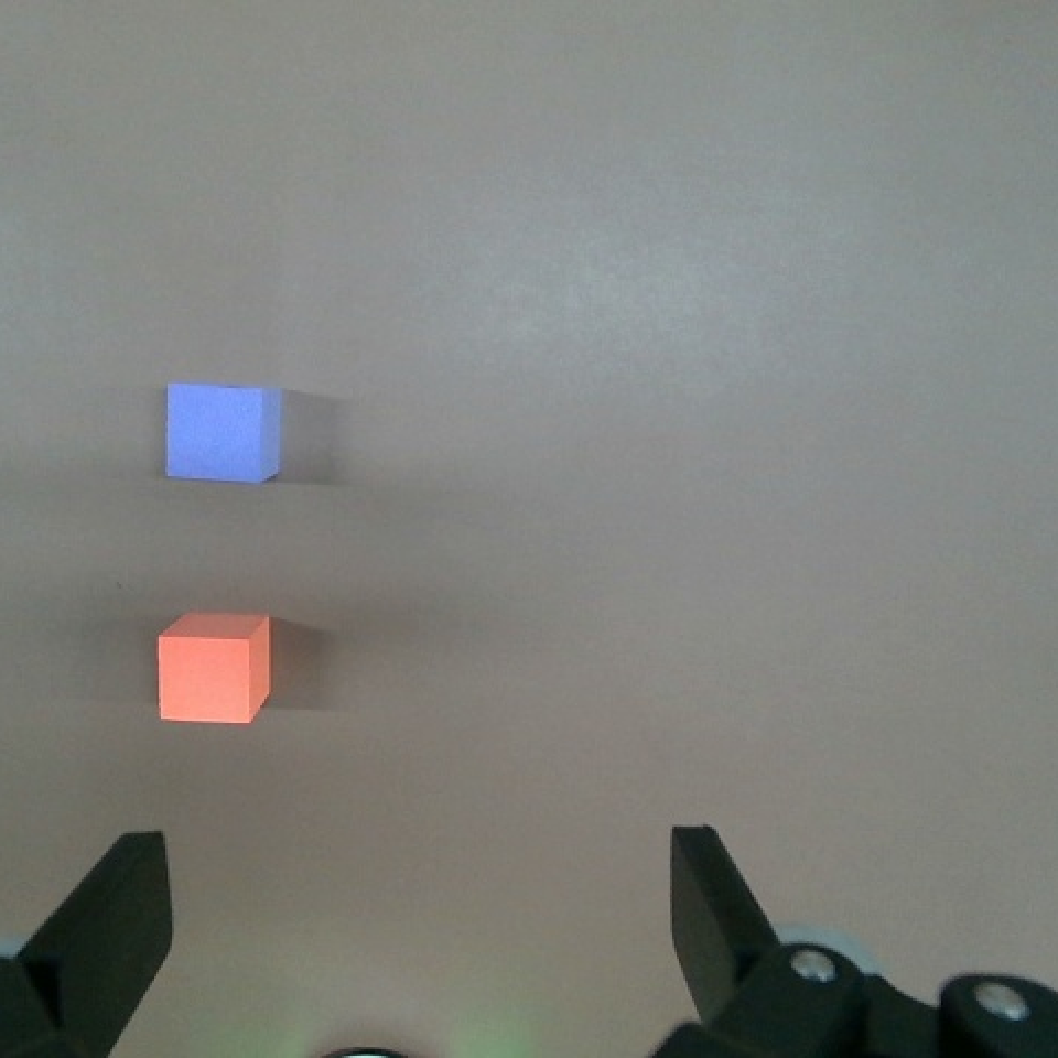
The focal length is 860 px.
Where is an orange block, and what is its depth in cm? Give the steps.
Location: (214, 655)
Edges: (159, 667), (270, 667)
Span in pixels = 270 - 159 = 111 px
Real span ≈ 7.4 cm
Depth = focal length * real span / span in pixels = 860 * 7.4 / 111 = 57.3 cm
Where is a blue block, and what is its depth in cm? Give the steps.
Location: (223, 428)
Edges: (224, 386), (224, 479)
Span in pixels = 479 - 386 = 93 px
Real span ≈ 5.9 cm
Depth = focal length * real span / span in pixels = 860 * 5.9 / 93 = 54.6 cm
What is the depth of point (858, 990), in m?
0.100
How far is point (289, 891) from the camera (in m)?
0.674
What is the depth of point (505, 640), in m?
0.633
